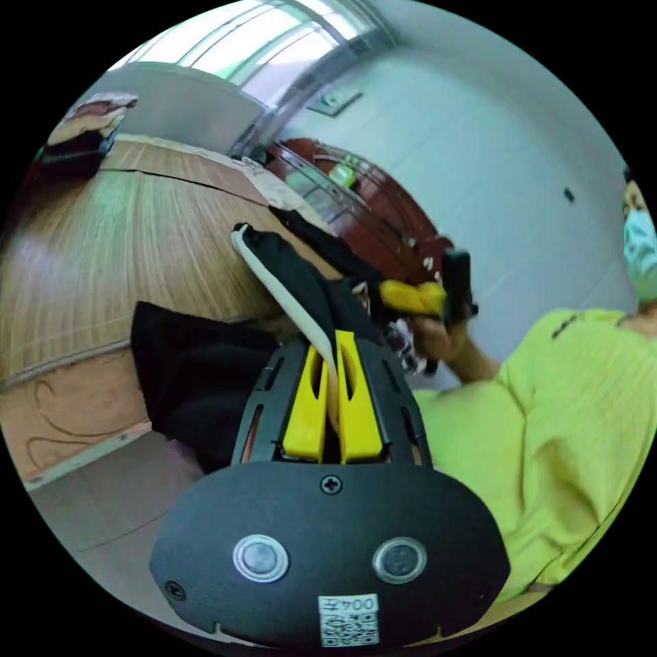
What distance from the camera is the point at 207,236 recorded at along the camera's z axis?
47.2cm

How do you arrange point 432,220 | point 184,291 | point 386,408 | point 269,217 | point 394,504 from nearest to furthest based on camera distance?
point 394,504 < point 386,408 < point 184,291 < point 269,217 < point 432,220

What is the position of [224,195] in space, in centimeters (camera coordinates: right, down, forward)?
(-52.5, -68.6, 71.2)

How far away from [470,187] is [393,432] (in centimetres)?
195.7

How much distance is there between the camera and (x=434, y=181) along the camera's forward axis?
1.18 m

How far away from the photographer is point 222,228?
0.55 metres

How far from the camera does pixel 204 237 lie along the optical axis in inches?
18.19

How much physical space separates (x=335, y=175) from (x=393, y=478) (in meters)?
2.02

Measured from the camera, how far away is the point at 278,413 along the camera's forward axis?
71 mm

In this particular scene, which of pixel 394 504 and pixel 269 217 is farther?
pixel 269 217

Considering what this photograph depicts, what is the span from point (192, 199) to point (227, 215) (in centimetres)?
16.8

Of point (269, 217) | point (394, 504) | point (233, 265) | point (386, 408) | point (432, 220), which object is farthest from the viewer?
point (432, 220)

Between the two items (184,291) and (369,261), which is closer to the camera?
(184,291)

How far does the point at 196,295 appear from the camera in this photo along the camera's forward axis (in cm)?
34.0

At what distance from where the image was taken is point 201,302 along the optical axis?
342 mm

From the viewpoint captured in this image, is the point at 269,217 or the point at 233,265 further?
the point at 269,217

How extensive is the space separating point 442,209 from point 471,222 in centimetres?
26.2

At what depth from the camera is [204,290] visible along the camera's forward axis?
36.5cm

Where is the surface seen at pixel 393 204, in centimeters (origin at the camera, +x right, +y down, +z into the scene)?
(50.7, -106.2, 132.0)

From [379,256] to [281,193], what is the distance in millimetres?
958

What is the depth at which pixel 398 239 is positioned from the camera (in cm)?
124.4

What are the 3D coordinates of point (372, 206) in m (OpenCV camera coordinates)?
(0.347, -1.073, 1.381)

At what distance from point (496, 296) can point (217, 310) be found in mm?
1762
